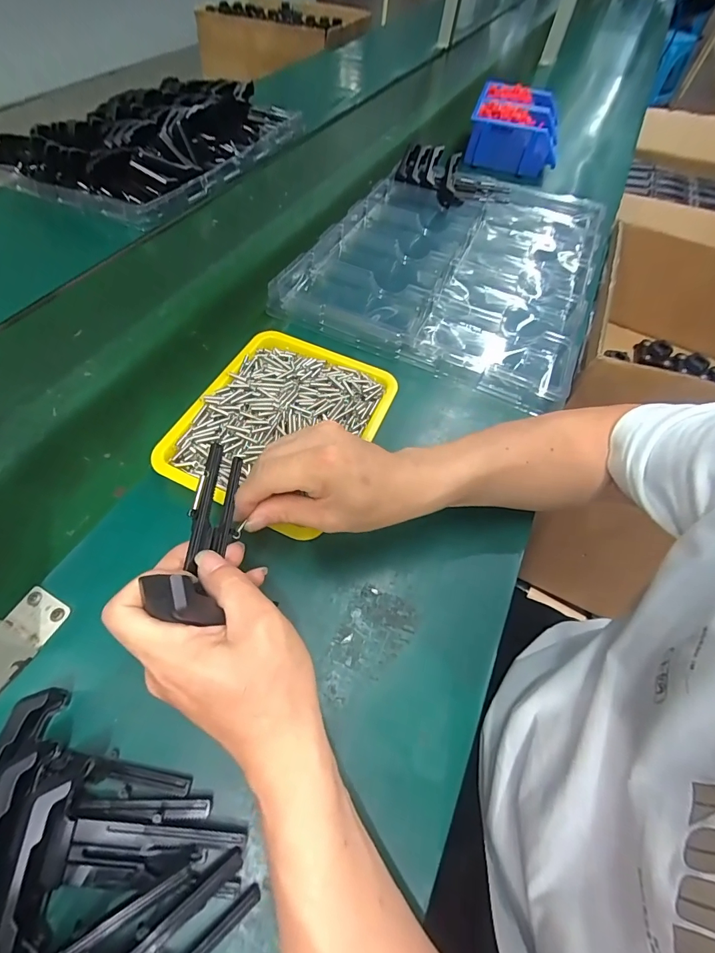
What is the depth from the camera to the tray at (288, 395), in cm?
42.2
